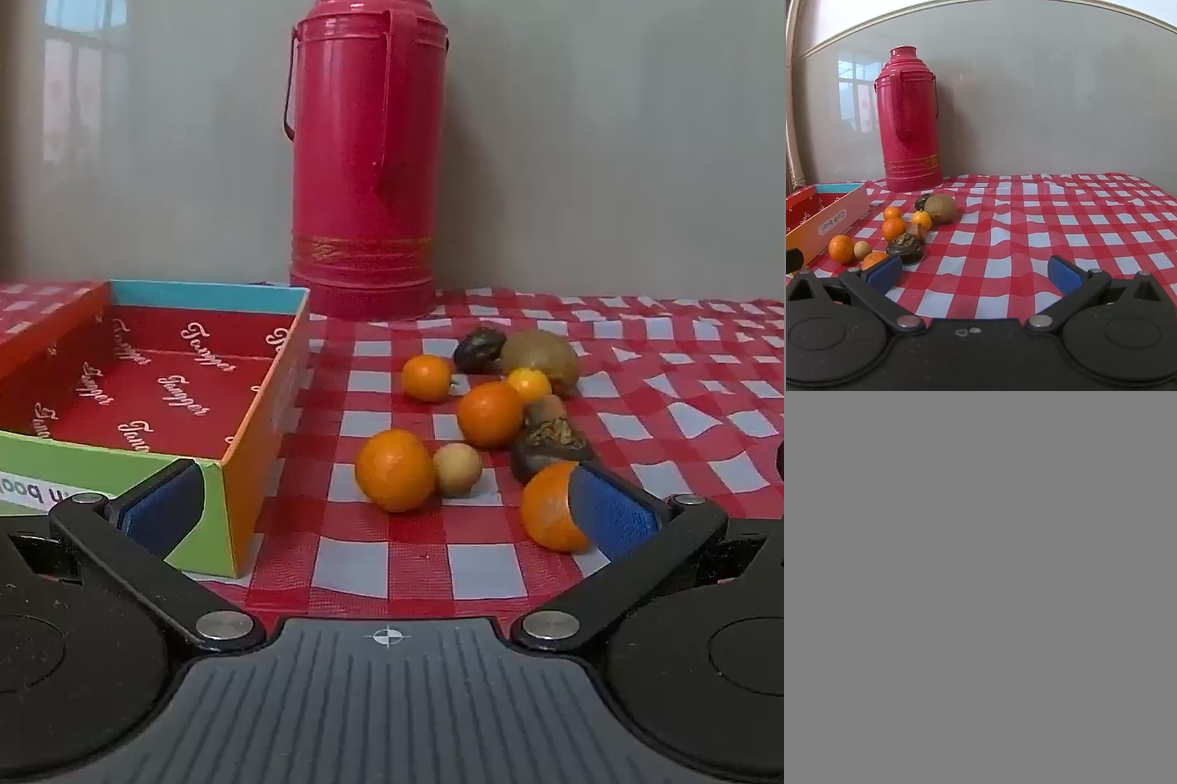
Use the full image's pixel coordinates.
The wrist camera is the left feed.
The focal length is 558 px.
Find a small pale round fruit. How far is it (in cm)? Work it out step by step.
Position in the image: (458, 470)
Endpoints: (455, 443), (465, 496)
Span in pixels = √((465 - 455)² + (496 - 443)²) = 54 px
True span ≈ 2.6 cm
Depth = focal length × true span / span in pixels = 558 × 2.6 / 54 = 26.9 cm
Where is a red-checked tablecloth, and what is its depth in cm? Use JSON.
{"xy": [722, 381], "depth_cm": 41.0}
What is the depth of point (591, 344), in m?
0.465
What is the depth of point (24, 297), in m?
0.540
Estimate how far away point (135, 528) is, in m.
0.095
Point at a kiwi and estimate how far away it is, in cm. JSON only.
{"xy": [540, 361], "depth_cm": 36.4}
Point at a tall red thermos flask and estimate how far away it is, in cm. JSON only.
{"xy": [361, 136], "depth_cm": 46.0}
